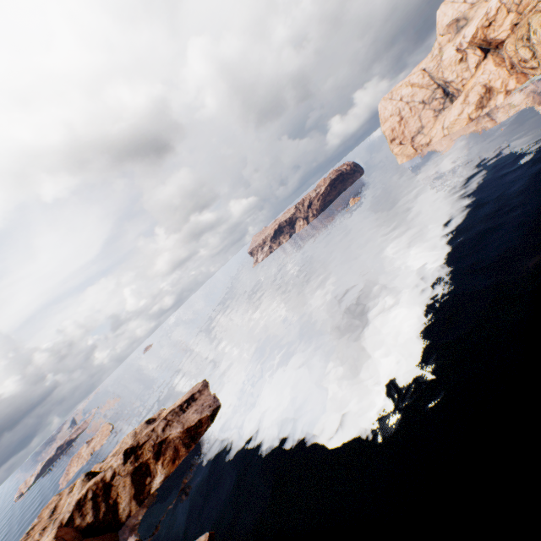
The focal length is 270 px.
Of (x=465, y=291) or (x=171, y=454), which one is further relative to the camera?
(x=171, y=454)

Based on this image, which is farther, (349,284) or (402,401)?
(349,284)

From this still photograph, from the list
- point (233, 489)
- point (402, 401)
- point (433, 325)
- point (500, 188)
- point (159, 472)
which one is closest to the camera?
point (402, 401)

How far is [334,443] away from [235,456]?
21.3 m

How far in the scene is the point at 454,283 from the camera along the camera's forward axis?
137ft

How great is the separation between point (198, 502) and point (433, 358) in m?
43.7

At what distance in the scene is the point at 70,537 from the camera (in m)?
52.6

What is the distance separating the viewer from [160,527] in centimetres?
4669

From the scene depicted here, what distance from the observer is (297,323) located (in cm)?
7100

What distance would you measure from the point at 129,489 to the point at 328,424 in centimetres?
4942

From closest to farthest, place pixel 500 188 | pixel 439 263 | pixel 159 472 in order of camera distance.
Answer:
1. pixel 439 263
2. pixel 500 188
3. pixel 159 472

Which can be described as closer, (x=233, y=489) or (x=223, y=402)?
(x=233, y=489)

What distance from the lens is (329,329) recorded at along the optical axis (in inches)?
2265

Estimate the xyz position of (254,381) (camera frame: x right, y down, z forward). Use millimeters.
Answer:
(-3866, 26069, 63438)

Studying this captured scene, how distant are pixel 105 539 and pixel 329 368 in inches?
2176

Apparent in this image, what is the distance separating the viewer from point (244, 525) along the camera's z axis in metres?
35.1

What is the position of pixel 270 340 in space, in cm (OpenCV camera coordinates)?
(12, 1935, 7506)

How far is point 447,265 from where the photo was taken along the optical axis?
4634cm

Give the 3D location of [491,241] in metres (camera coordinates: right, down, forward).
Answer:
(35.32, -4.66, 43.22)

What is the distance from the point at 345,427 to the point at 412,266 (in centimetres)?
3326

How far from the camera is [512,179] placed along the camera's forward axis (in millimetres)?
52188

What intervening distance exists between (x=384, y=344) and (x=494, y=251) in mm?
21747

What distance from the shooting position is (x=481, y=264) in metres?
40.9
